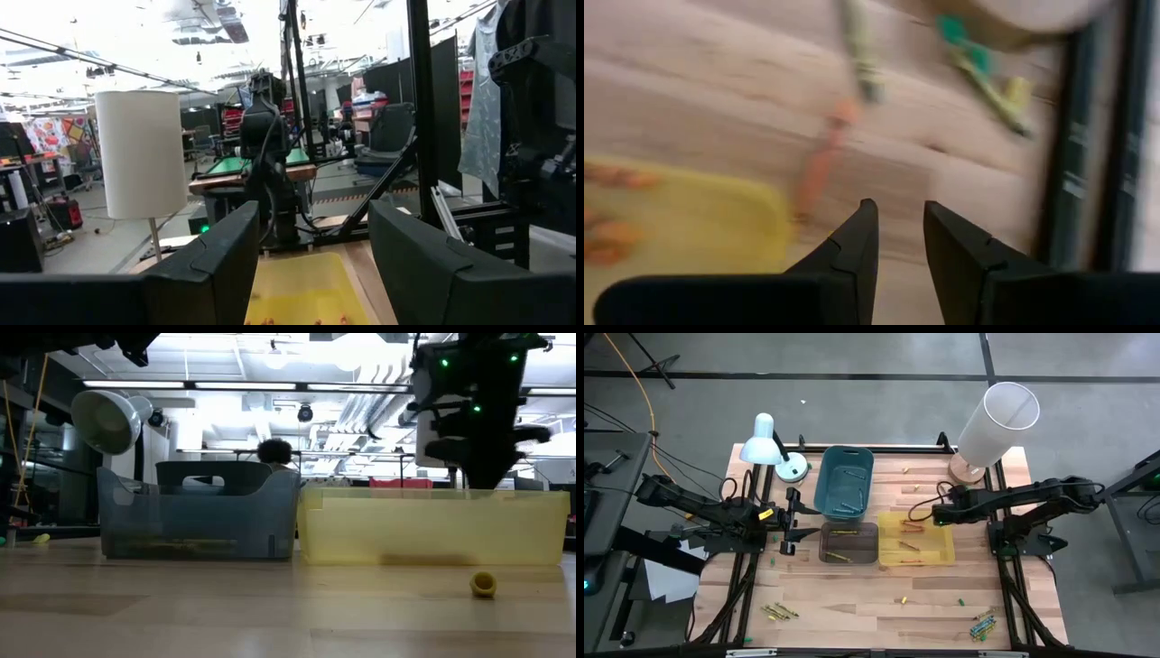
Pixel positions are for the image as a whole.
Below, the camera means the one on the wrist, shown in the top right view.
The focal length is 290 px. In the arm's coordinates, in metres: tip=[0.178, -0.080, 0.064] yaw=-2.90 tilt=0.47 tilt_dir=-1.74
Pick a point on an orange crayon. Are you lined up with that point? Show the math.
Orange crayon: at (820, 167)
Going straight down, the gripper lands at: (869, 199)
Error right in the picture ≈ -0.031 m
Error up in the picture ≈ 0.020 m
Picture right, in the arm's axes = (cos(yaw), sin(yaw)) = (cos(-2.90), sin(-2.90)) = (-0.971, -0.239)
Picture up, in the arm's axes = (-sin(yaw), cos(yaw)) = (0.239, -0.971)
Move = error right * picture right + error up * picture up = -0.031 * (-0.971, -0.239) + 0.020 * (0.239, -0.971) = (0.035, -0.012) m
Goal = tip + move = (0.178, -0.080) + (0.035, -0.012) = (0.213, -0.092) m
Length of the move = sqrt(0.035^2 + (-0.012)^2) = 0.037 m
Lined up (within 0.02 m)? 0.037 >= 0.02, so no
